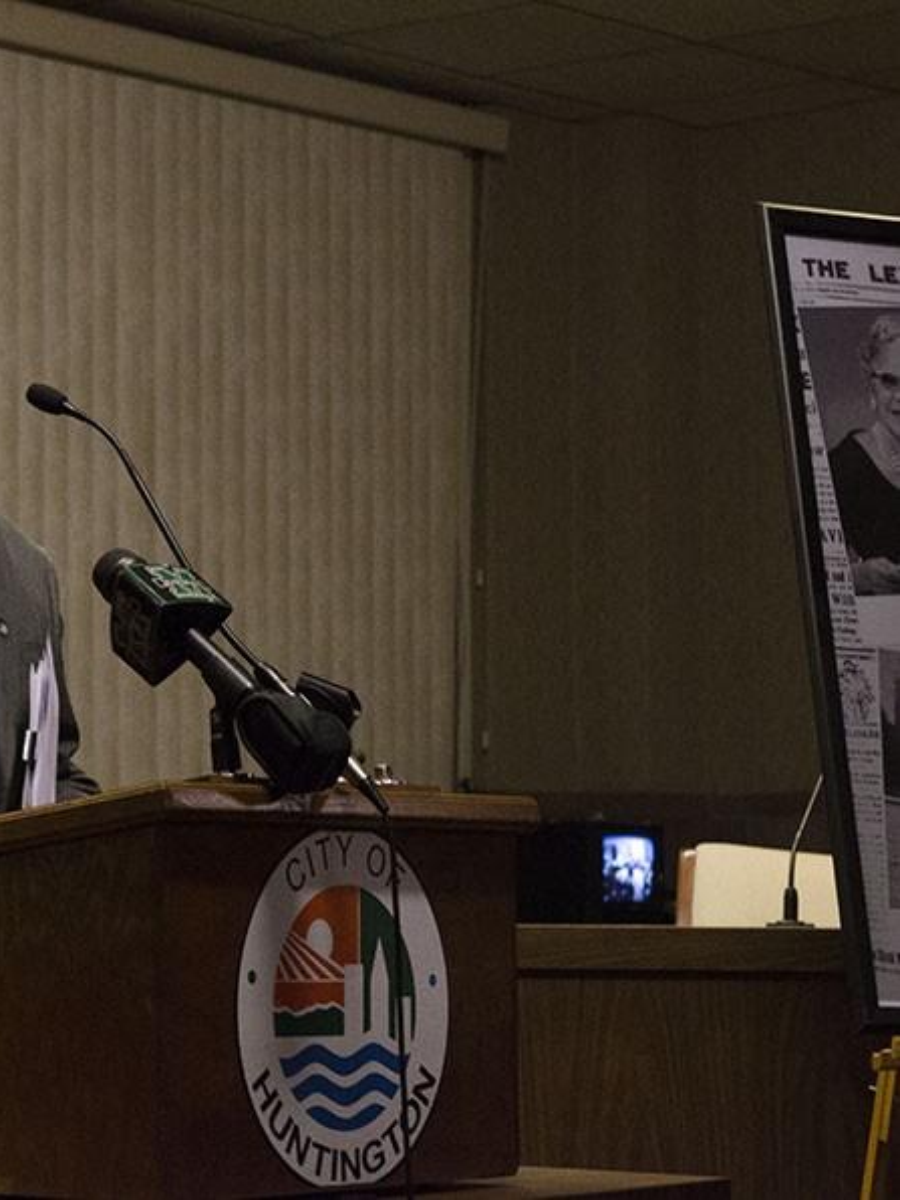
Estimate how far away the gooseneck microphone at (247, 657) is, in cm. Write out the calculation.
Edges: (32, 384), (350, 727)
True size across the view: about 29.5 cm
Size in pixels = sqrt((350 - 32)^2 + (727 - 384)^2) = 468 px
Focal length: about 5230 px
Distance from the camera = focal length * true size / size in pixels = 5230 * 29.5 / 468 = 329.7 cm
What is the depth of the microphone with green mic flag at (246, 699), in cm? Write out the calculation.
Edges: (91, 575), (348, 768)
True size across the view: about 20.5 cm
Size in pixels = sqrt((348 - 91)^2 + (768 - 575)^2) = 321 px
Distance from the camera = focal length * true size / size in pixels = 5230 * 20.5 / 321 = 334.0 cm
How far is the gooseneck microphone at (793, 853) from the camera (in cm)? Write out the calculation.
Edges: (824, 774), (786, 927)
True size across the view: about 23.7 cm
Size in pixels = sqrt((824 - 786)^2 + (927 - 774)^2) = 158 px
Distance from the camera = focal length * true size / size in pixels = 5230 * 23.7 / 158 = 784.5 cm
